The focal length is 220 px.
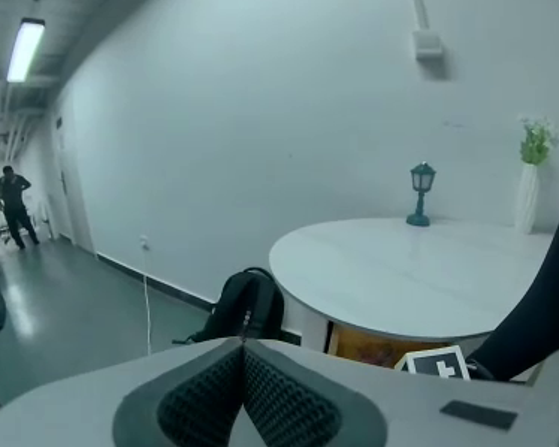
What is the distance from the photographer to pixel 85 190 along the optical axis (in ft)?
6.15

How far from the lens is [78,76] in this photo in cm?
150.9

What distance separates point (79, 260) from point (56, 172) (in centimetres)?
153.6

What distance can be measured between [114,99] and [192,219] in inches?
46.68

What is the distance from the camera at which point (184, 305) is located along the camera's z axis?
4.708ft

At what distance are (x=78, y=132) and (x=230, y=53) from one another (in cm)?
203.3

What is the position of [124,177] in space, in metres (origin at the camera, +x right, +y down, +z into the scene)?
(-1.168, -0.367, 1.463)

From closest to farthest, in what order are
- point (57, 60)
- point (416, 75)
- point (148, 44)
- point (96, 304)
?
point (416, 75) < point (148, 44) < point (96, 304) < point (57, 60)

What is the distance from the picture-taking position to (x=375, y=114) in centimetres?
73.6

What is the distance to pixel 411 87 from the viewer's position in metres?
0.66

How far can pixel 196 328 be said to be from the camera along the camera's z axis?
1.23m

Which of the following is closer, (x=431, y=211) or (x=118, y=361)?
(x=431, y=211)

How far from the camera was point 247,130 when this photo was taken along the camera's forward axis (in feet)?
3.14

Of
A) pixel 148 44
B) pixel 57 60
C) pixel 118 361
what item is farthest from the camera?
pixel 57 60

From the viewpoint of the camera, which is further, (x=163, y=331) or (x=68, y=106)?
(x=68, y=106)

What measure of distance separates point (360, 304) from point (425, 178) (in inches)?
19.79

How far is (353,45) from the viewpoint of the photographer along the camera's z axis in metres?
0.69

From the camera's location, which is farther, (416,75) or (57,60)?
(57,60)

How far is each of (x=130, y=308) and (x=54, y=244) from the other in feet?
9.04

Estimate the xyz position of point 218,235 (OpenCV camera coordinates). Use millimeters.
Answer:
(-323, 64, 1182)

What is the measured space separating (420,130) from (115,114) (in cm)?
189.6

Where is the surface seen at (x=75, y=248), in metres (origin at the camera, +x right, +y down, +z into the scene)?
(-2.854, 0.357, 2.408)

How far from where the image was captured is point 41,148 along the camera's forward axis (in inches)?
100.40
